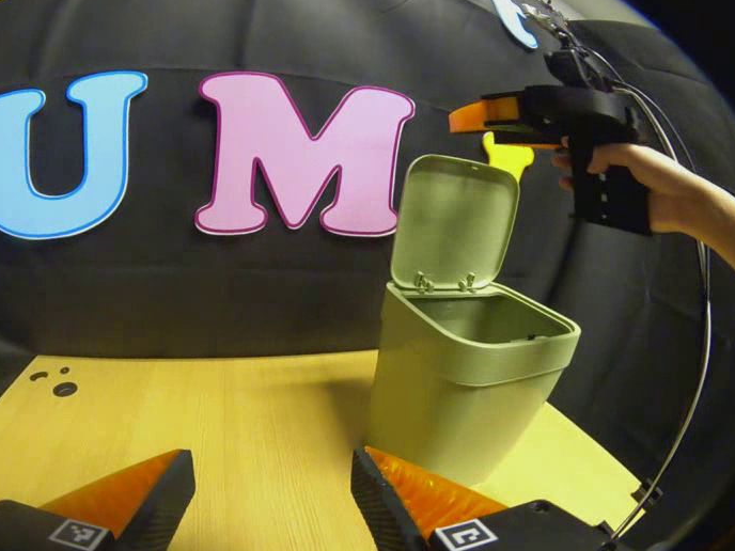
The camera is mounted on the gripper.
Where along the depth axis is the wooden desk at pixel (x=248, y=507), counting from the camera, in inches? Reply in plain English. 12.2 inches from the camera.
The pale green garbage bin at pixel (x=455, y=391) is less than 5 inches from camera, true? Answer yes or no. no
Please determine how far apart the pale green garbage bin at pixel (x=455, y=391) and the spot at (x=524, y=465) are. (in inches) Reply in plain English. I'd say 12.6 inches.
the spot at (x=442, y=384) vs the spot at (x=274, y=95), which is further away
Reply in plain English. the spot at (x=274, y=95)
